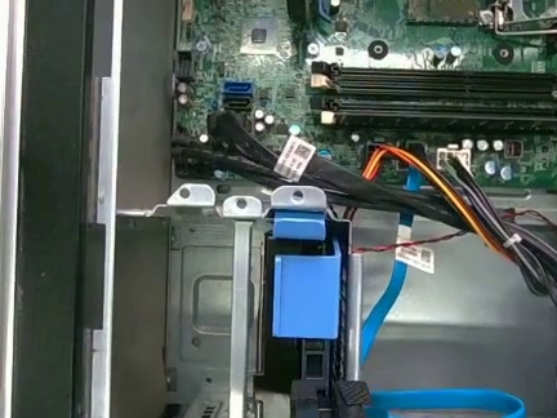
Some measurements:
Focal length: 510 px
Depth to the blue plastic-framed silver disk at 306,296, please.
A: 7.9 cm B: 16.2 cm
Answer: B
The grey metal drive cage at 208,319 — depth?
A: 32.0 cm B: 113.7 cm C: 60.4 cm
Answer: A
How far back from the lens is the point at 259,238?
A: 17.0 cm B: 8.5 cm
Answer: A
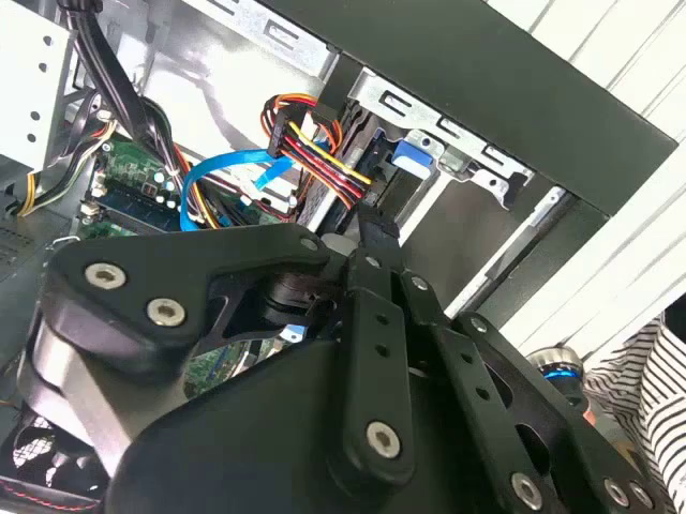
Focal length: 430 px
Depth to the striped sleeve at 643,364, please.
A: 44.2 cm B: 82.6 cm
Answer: A
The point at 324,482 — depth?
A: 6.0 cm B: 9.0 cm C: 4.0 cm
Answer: A
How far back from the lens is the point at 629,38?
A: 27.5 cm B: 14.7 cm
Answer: A
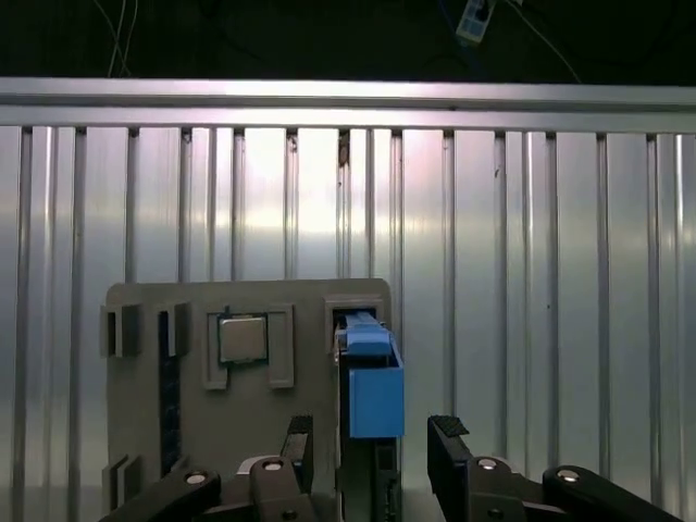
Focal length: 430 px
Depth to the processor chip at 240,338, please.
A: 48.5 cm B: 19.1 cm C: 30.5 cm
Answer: C
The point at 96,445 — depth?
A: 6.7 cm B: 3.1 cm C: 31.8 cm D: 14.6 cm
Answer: C
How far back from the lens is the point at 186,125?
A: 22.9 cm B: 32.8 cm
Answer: B
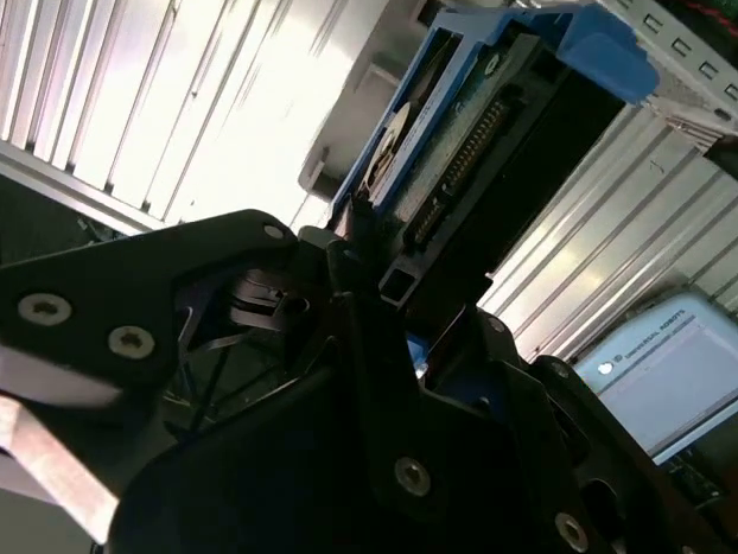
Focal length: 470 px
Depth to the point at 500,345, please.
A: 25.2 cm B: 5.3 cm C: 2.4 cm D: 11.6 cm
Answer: D
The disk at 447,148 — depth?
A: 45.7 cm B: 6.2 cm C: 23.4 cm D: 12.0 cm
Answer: D
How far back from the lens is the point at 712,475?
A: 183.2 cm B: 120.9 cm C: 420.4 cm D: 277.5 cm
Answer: A
